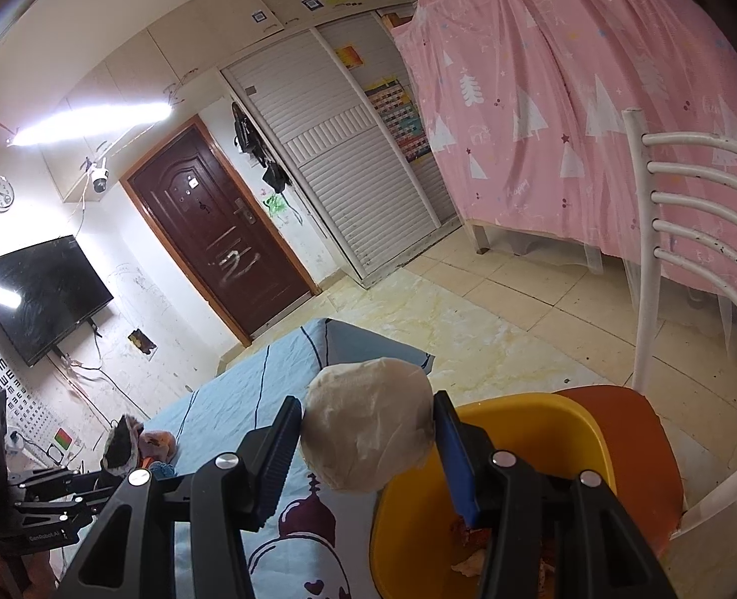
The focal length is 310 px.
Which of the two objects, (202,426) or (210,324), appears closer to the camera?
(202,426)

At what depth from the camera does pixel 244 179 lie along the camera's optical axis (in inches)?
90.92

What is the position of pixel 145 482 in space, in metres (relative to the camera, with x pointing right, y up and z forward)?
(-0.060, -0.047, 0.055)

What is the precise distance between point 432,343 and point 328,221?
1141 mm

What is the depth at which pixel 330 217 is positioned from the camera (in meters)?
2.071

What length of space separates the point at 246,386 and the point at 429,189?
2.247m

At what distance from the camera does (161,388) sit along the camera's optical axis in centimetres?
154.9

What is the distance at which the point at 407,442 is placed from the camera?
101 mm

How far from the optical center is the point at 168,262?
2.279 metres

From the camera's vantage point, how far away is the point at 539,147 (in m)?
0.999

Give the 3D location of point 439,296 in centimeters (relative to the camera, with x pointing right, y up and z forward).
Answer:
(40.5, 2.0, 173.5)

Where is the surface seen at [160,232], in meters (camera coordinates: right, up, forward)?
(-1.780, 0.614, 2.169)

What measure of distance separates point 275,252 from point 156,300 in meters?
1.141

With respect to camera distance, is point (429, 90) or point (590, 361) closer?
point (590, 361)

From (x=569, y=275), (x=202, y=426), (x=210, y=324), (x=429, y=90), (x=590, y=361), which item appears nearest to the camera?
(x=202, y=426)

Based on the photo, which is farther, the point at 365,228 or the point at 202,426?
the point at 365,228

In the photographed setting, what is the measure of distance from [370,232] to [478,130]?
3.706 ft

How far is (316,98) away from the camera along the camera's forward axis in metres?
1.790

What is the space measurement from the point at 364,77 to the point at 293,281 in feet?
6.106

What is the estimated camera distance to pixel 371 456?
0.097m

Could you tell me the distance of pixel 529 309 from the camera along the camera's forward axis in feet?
4.087

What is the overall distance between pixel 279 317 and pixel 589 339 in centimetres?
248.5

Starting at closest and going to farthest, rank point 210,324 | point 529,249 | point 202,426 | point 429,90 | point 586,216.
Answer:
point 202,426 → point 586,216 → point 429,90 → point 529,249 → point 210,324
